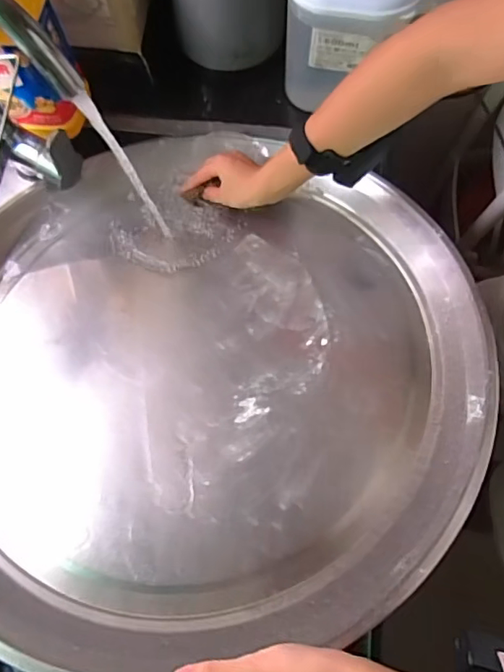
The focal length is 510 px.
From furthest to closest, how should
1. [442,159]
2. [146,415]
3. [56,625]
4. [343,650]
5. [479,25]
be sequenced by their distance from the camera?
[442,159] > [146,415] > [56,625] > [343,650] > [479,25]

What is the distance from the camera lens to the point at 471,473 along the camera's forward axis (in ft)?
1.427

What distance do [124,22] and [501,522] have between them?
31.59 inches

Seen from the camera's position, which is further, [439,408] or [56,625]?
[439,408]

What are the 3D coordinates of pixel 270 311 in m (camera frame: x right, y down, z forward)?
(0.021, -0.035, 0.566)

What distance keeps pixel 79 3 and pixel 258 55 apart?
0.761 ft

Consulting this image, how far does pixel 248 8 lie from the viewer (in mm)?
585

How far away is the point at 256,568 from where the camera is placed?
0.442 meters

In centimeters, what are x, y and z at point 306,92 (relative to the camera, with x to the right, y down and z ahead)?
(7.4, -33.0, 64.4)

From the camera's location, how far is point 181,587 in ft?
1.430

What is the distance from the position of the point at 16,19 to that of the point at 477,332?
18.65 inches

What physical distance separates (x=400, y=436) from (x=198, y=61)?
54.6 centimetres

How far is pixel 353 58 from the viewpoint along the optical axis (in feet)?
1.826

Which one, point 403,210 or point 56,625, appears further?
point 403,210

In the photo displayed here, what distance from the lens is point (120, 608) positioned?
1.410 feet

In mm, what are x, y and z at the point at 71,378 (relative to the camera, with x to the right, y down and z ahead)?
(-190, 38, 543)

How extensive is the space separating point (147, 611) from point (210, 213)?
16.95 inches

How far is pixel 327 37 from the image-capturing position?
533 mm

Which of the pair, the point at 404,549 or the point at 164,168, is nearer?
the point at 404,549

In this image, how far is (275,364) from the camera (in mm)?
530

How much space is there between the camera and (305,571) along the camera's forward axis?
43.9cm

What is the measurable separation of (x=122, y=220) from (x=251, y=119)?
22.8cm

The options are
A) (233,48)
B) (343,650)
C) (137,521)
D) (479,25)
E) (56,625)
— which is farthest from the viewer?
(233,48)
